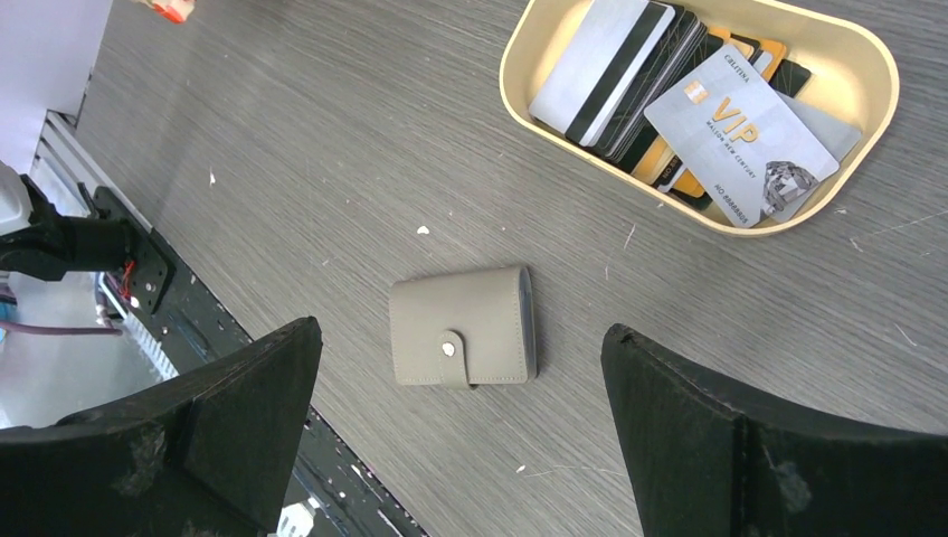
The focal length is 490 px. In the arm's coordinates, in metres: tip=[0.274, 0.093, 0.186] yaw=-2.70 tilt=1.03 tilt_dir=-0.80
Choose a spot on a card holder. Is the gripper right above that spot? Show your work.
Card holder: pixel (458, 313)
Spot straight below the gripper: (595, 319)
Offset right in the image ≈ -0.085 m
Offset up in the image ≈ 0.004 m
Image right, in the arm's axes = (cos(yaw), sin(yaw)) = (cos(-2.70), sin(-2.70)) = (-0.904, -0.427)
Image up, in the arm's axes = (-sin(yaw), cos(yaw)) = (0.427, -0.904)
Move = offset right * image right + offset up * image up = -0.085 * (-0.904, -0.427) + 0.004 * (0.427, -0.904) = (0.079, 0.033) m
Goal = tip + move = (0.274, 0.093) + (0.079, 0.033) = (0.353, 0.126) m
Length of the move = sqrt(0.079^2 + 0.033^2) = 0.086 m
Lined up (within 0.02 m)? 0.086 >= 0.02, so no
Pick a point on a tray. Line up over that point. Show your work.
Tray: pixel (837, 49)
Spot straight below the gripper: (595, 319)
Offset right in the image ≈ 0.125 m
Offset up in the image ≈ 0.127 m
Image right, in the arm's axes = (cos(yaw), sin(yaw)) = (cos(-2.70), sin(-2.70)) = (-0.904, -0.427)
Image up, in the arm's axes = (-sin(yaw), cos(yaw)) = (0.427, -0.904)
Move = offset right * image right + offset up * image up = 0.125 * (-0.904, -0.427) + 0.127 * (0.427, -0.904) = (-0.059, -0.168) m
Goal = tip + move = (0.274, 0.093) + (-0.059, -0.168) = (0.215, -0.075) m
Length of the move = sqrt((-0.059)^2 + (-0.168)^2) = 0.178 m
Lined up before moving (within 0.02 m)? 0.178 >= 0.02, so no
